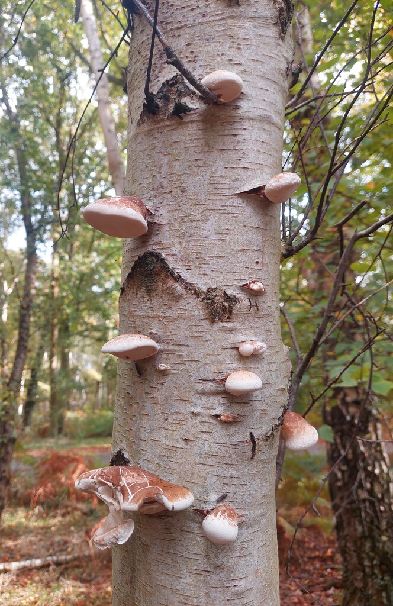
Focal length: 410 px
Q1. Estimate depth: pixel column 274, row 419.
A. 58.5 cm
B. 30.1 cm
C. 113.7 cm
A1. A. 58.5 cm

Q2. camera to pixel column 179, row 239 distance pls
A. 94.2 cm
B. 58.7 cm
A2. B. 58.7 cm

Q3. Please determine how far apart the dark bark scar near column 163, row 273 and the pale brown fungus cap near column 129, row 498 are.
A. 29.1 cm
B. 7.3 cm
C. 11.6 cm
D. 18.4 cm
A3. A. 29.1 cm

